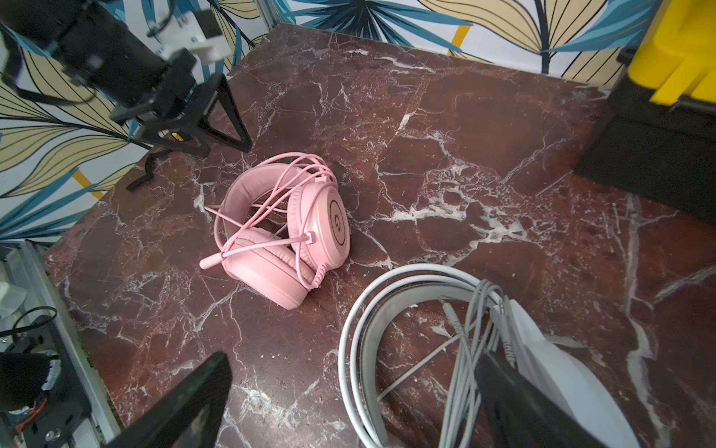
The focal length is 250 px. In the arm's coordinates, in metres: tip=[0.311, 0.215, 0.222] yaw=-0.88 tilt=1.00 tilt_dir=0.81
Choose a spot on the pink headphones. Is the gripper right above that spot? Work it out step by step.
Pink headphones: pixel (282, 273)
Where the gripper would land: (385, 368)
Error right in the picture ≈ -0.094 m
Error up in the picture ≈ 0.081 m
Picture right, in the arm's axes = (cos(yaw), sin(yaw)) = (cos(-0.88), sin(-0.88)) = (0.637, -0.771)
Picture up, in the arm's axes = (-sin(yaw), cos(yaw)) = (0.771, 0.637)
Move = error right × picture right + error up × picture up = -0.094 × (0.637, -0.771) + 0.081 × (0.771, 0.637) = (0.003, 0.124) m
Goal = tip + move = (0.311, 0.215) + (0.003, 0.124) = (0.314, 0.339) m
Length of the move = √(0.003² + 0.124²) = 0.124 m
Lined up (within 0.02 m)? 0.124 ≥ 0.02, so no
